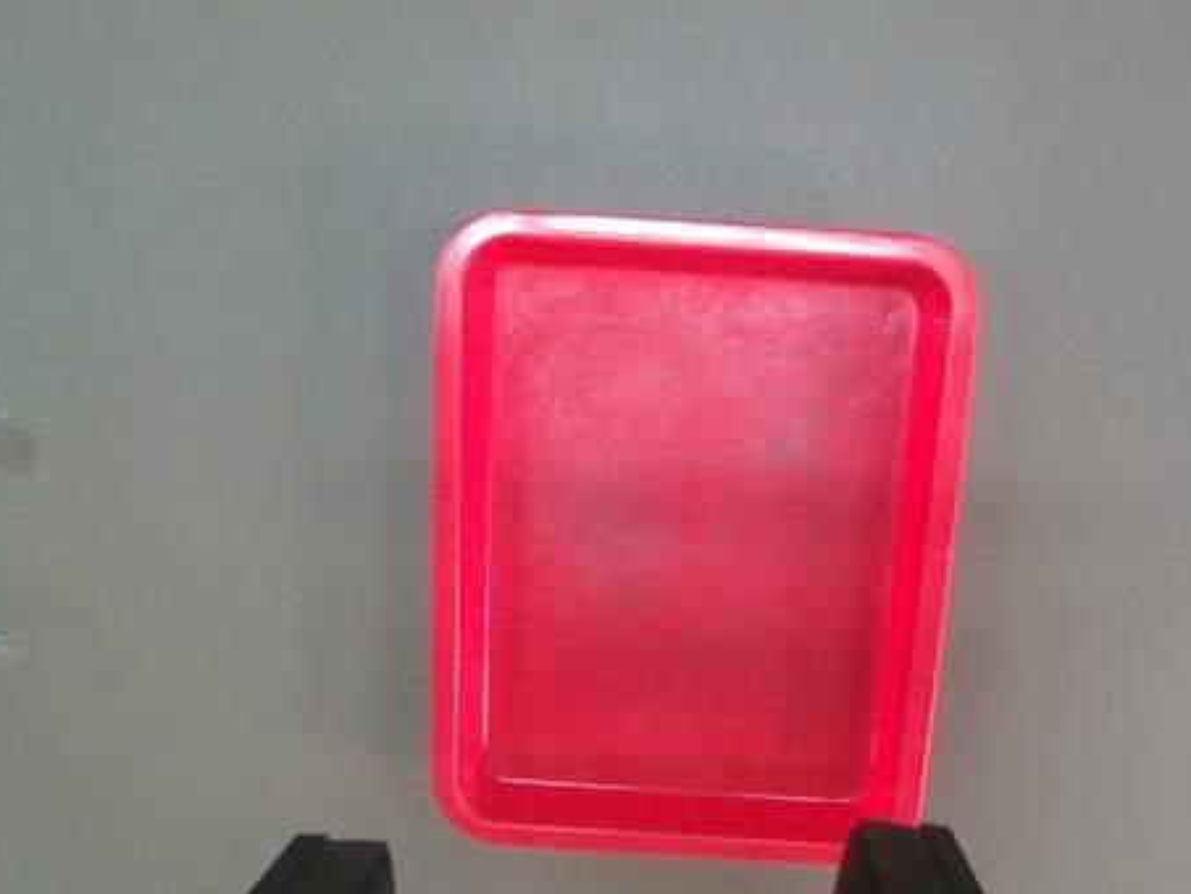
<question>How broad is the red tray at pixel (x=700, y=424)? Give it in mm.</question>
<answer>around 264 mm</answer>
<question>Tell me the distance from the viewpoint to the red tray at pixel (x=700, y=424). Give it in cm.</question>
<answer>around 53.3 cm</answer>
